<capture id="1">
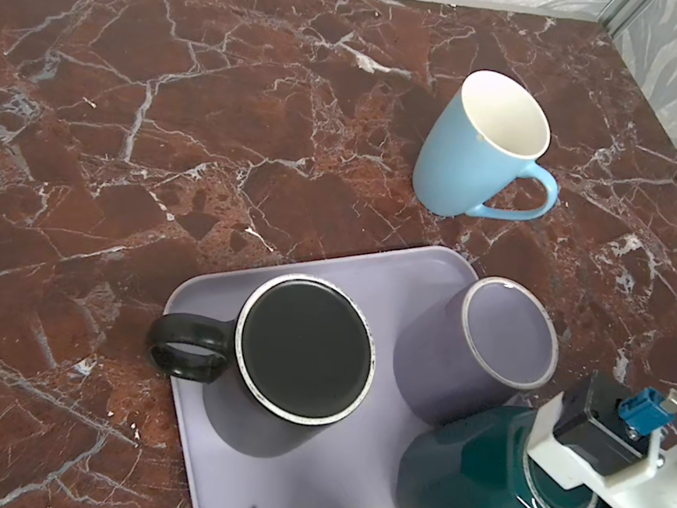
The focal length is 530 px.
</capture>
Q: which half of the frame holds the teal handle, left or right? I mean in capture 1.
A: Right
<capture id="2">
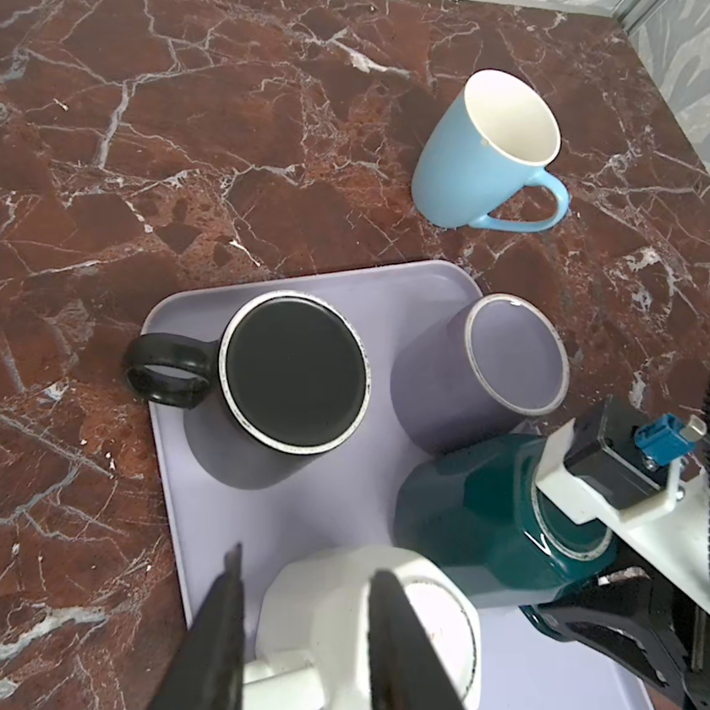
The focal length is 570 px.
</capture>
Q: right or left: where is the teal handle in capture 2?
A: Right
